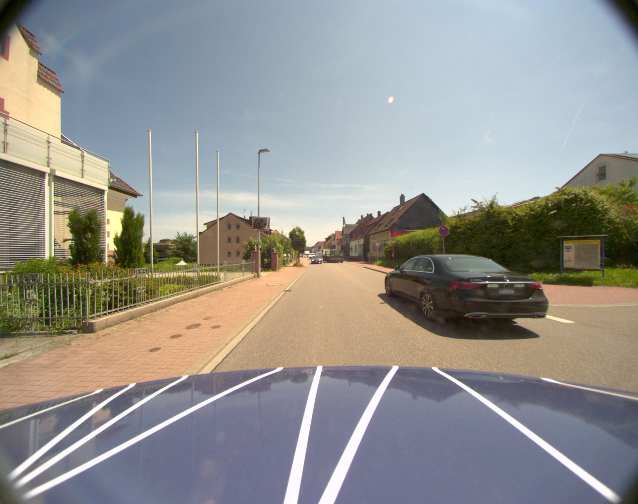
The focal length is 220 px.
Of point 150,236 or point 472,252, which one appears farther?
point 472,252

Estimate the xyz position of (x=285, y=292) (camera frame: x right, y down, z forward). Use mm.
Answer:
(-1552, 1710, 10070)

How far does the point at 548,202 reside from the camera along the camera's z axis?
404 inches

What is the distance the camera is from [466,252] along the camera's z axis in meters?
12.2

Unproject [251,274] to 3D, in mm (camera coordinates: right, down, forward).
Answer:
(-4499, 1275, 14609)

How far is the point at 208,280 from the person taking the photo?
30.5 feet

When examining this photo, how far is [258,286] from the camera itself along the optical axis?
11350 millimetres

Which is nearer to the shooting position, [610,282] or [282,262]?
[610,282]

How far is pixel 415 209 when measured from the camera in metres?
30.5

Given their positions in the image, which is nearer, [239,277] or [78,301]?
[78,301]

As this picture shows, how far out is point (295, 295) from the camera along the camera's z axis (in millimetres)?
9291

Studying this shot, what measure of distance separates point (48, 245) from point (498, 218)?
60.6ft

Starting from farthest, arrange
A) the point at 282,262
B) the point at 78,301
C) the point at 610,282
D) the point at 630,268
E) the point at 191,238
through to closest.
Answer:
1. the point at 191,238
2. the point at 282,262
3. the point at 630,268
4. the point at 610,282
5. the point at 78,301

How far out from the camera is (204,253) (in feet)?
152

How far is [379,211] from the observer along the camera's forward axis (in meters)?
46.5

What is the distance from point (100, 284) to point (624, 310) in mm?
13210

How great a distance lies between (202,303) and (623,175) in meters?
47.4

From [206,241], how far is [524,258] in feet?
160

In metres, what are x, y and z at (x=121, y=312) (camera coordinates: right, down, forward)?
(-4.65, 1.37, 5.25)

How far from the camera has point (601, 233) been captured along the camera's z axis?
32.9 feet

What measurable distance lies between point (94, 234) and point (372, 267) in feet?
71.2

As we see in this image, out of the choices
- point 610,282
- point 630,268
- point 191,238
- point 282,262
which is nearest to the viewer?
point 610,282

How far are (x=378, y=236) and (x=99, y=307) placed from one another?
110ft
